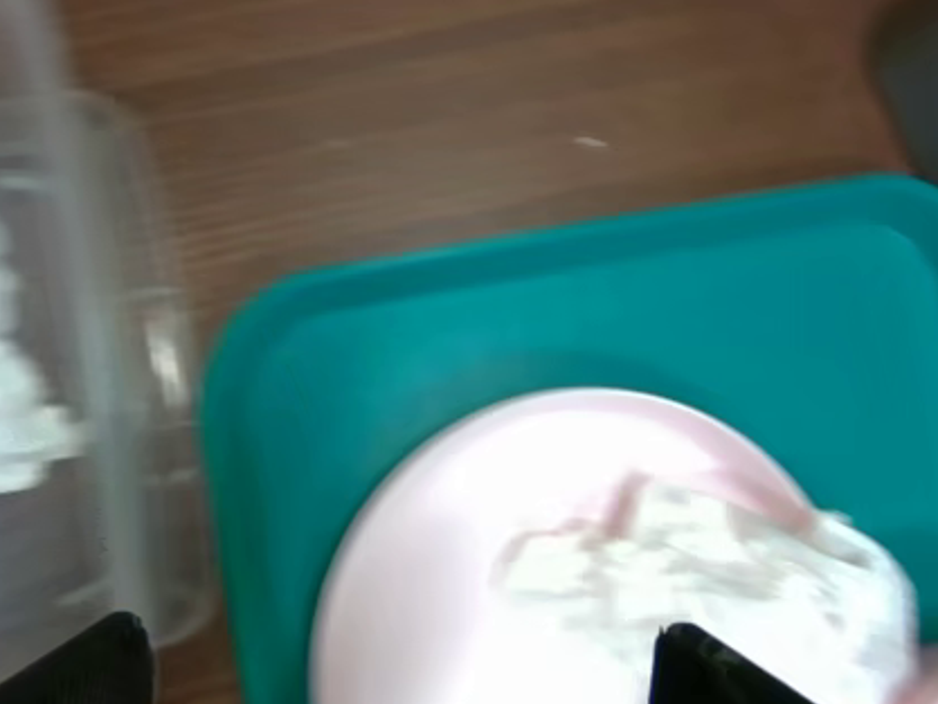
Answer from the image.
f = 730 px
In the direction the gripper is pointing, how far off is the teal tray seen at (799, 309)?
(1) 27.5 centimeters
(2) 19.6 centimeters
(2)
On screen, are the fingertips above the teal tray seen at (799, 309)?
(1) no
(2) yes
(1)
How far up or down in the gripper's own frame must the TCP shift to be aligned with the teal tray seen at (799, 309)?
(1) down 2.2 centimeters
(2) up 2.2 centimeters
(1)
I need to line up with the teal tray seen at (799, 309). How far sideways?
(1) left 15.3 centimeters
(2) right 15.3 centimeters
(2)
